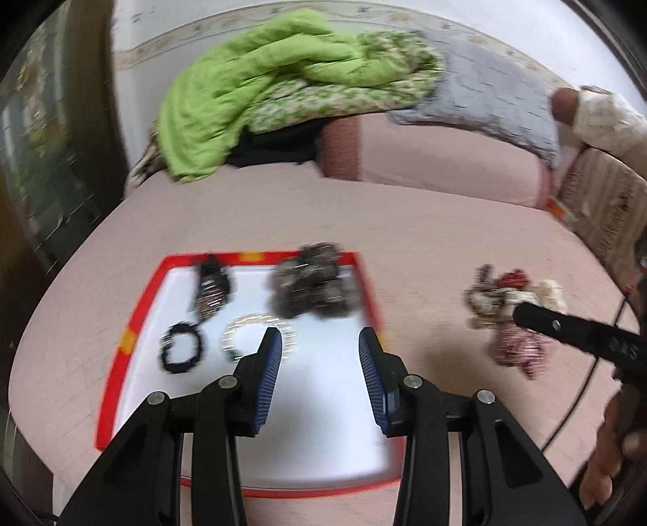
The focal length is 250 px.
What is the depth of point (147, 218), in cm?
42.1
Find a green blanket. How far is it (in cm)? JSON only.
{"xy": [251, 93], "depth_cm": 50.2}
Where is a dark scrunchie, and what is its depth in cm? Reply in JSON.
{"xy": [313, 285], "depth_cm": 23.3}
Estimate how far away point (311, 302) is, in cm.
23.7
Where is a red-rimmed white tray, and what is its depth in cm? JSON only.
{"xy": [134, 320], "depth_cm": 21.2}
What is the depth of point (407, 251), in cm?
36.9
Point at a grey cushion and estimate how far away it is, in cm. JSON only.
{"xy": [485, 93], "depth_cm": 45.8}
